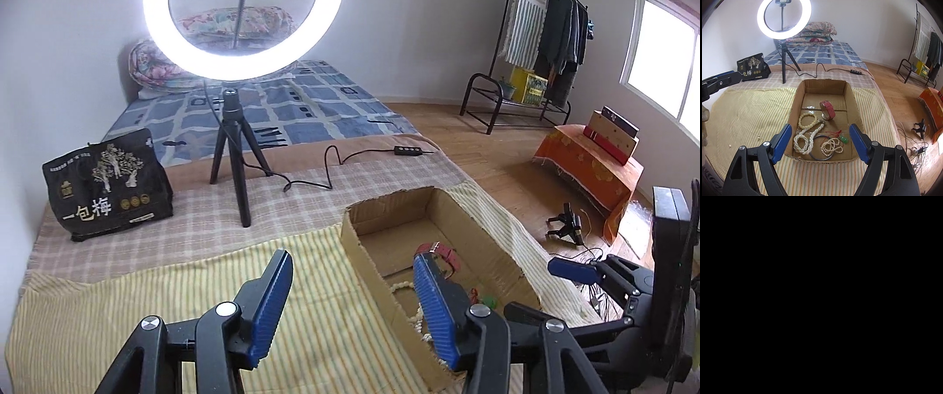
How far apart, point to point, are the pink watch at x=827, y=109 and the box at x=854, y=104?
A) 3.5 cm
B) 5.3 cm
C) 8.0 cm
C)
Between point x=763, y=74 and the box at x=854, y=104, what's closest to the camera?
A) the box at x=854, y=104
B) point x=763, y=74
A)
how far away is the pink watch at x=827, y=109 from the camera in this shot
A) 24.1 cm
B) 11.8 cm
A)
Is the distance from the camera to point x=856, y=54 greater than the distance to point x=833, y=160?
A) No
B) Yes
B)
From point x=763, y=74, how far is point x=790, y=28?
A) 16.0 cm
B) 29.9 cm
B)
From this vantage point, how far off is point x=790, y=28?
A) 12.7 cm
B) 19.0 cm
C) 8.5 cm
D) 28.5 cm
D)
